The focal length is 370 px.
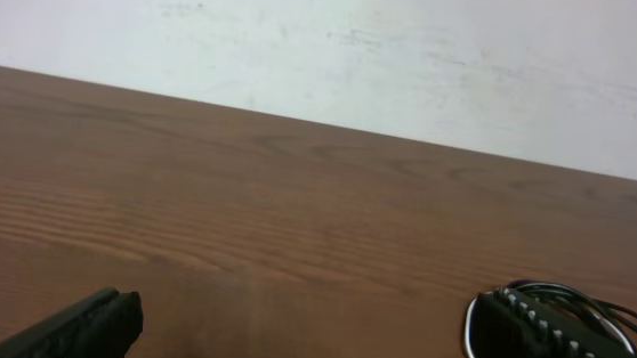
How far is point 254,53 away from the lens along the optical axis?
0.562 meters

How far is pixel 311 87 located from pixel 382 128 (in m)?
0.141

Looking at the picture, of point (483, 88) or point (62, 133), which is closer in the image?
point (62, 133)

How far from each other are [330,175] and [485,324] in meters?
0.402

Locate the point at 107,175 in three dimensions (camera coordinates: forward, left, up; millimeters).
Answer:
(392, 227, 4)

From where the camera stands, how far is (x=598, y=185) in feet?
2.120

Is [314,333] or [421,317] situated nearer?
[314,333]

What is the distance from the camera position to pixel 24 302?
25.3 centimetres

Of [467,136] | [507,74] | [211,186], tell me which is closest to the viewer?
[211,186]

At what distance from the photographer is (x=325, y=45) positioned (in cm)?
56.0

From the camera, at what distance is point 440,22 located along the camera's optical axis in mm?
548

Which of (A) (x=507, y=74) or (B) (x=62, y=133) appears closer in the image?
(B) (x=62, y=133)

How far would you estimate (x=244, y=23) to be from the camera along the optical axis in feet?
1.771

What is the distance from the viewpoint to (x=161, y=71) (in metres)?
0.571

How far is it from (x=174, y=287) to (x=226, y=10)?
408mm

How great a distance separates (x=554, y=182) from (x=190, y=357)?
61.3cm

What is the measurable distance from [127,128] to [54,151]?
3.68 inches

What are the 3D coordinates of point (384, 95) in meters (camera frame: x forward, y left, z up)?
(0.603, -0.106, 0.136)

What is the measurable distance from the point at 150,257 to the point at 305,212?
164 millimetres

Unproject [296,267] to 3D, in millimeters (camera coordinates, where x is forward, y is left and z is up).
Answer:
(337, 20, -80)

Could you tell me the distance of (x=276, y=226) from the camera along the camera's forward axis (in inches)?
14.95

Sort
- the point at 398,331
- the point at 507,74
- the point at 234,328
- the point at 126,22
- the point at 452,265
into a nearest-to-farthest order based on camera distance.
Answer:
the point at 234,328
the point at 398,331
the point at 452,265
the point at 126,22
the point at 507,74

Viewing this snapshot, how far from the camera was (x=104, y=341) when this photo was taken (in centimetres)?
7.6
